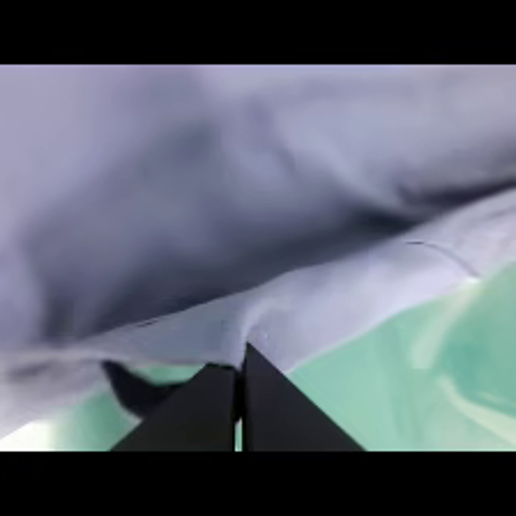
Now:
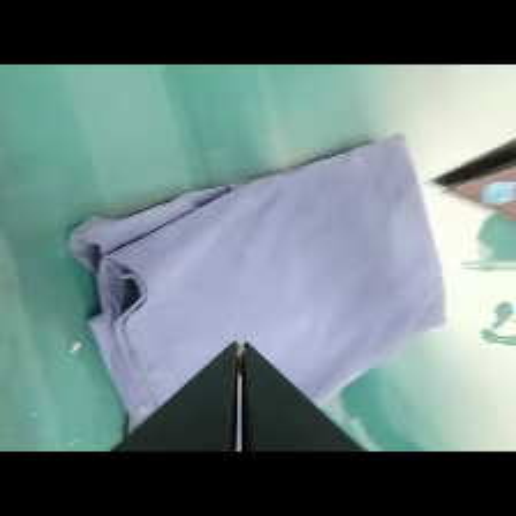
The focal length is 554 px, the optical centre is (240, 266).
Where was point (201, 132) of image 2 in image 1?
out of view
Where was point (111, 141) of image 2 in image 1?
out of view
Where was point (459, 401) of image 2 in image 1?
out of view
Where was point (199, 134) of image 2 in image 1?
out of view
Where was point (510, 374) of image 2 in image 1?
out of view
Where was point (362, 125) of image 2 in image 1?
out of view
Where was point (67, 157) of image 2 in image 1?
out of view
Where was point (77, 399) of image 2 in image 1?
out of view
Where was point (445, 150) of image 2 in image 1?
out of view
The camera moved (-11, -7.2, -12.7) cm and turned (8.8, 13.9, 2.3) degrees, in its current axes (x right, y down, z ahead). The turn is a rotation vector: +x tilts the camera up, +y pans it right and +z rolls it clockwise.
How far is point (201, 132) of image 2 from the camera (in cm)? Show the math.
Match in image 1: out of view, so can't triangulate
Depth by eye ~ 41.8 cm
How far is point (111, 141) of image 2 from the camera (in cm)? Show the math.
Match in image 1: out of view, so can't triangulate
Depth by eye ~ 38.1 cm
